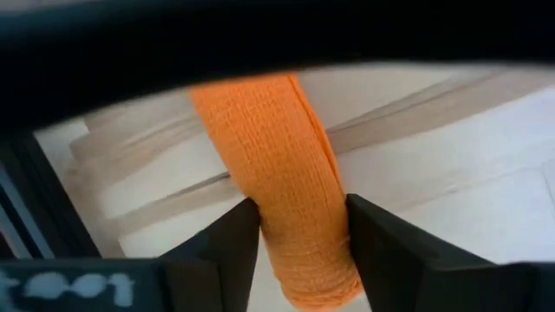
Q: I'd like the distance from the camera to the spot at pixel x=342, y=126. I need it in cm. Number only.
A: 11.5
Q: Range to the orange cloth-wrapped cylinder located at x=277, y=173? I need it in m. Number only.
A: 0.094
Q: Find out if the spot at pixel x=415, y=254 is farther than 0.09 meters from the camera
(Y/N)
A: N
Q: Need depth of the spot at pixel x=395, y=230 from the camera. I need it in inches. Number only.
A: 2.9
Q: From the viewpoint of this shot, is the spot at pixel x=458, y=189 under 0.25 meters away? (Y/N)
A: Y
